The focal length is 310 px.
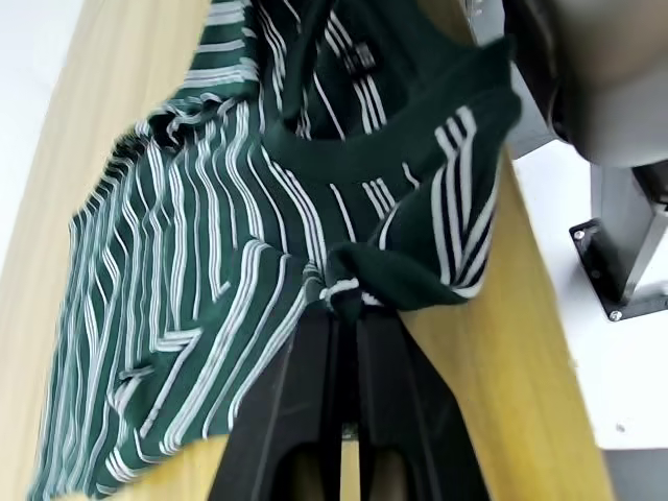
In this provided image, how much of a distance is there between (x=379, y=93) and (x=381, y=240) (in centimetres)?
7.5

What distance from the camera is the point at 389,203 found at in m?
0.12

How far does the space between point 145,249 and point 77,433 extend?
0.17 meters

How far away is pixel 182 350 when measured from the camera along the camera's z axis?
189mm

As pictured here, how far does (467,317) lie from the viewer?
119 millimetres

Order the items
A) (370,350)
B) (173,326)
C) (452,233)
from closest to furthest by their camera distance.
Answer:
(370,350)
(452,233)
(173,326)

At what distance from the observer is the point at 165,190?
0.25 m

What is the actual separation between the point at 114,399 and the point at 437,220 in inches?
9.60

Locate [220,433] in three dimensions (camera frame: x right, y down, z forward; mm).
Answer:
(-57, 78, 150)

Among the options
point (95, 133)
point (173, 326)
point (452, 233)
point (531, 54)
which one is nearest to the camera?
point (452, 233)

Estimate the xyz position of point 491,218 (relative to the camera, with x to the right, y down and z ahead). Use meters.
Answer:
(0.047, -0.016, 0.100)

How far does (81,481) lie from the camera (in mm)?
237

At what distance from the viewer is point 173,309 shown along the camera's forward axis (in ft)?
0.68

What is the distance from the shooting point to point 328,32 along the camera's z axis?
0.506 ft

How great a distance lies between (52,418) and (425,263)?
0.38 metres

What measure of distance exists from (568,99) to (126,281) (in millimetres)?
303

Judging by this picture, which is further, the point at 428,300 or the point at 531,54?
the point at 531,54

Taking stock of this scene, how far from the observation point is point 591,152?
0.14 metres

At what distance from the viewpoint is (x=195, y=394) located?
0.556ft

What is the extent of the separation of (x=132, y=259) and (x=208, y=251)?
9.3cm

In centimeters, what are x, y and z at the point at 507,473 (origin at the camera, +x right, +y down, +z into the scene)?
(5.5, 6.8, 10.5)

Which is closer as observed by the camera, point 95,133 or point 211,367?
point 211,367

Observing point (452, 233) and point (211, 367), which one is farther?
point (211, 367)
